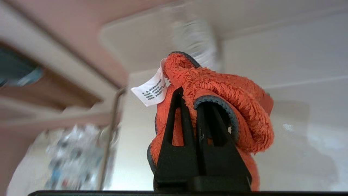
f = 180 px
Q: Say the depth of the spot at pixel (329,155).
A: about 25.7 cm
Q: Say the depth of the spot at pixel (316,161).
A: about 25.8 cm
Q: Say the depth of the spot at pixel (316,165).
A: about 25.7 cm
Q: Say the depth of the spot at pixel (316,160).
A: about 25.9 cm
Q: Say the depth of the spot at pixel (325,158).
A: about 25.8 cm
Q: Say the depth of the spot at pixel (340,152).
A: about 25.5 cm
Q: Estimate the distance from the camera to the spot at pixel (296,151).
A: about 26.9 cm
